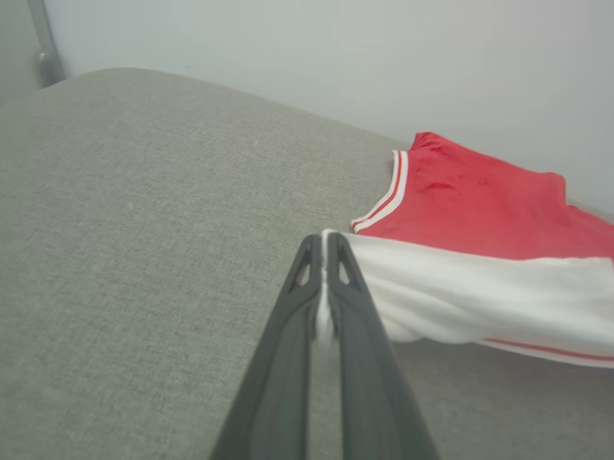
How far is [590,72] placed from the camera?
44.1 centimetres

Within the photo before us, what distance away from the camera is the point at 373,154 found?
36.3cm

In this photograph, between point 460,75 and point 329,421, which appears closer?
point 329,421

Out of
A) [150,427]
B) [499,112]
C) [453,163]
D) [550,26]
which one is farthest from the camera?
[499,112]

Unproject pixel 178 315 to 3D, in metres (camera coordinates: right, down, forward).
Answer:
(-0.073, 0.049, 0.187)

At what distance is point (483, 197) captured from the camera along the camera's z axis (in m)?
0.314

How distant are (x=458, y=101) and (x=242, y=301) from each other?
0.526 metres

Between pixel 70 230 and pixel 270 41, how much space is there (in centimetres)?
47.0

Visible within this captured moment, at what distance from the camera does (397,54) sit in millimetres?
500

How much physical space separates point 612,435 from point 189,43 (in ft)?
2.457

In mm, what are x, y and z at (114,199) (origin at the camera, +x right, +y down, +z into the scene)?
(-141, -23, 242)

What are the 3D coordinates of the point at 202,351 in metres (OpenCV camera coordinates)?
(-0.056, 0.065, 0.176)

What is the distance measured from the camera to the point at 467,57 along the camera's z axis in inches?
18.74

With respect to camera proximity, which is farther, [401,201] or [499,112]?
[499,112]

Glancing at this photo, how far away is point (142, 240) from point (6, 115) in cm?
22.4

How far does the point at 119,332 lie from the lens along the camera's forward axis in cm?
17.8

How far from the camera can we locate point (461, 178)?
1.087 feet

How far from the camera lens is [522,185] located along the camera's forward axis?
13.08 inches

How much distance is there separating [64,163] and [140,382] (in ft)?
0.645

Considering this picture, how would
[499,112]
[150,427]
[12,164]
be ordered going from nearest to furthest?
[150,427] < [12,164] < [499,112]

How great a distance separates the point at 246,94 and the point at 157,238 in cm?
28.2

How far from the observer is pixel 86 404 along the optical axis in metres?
0.155

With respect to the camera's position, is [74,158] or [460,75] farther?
[460,75]
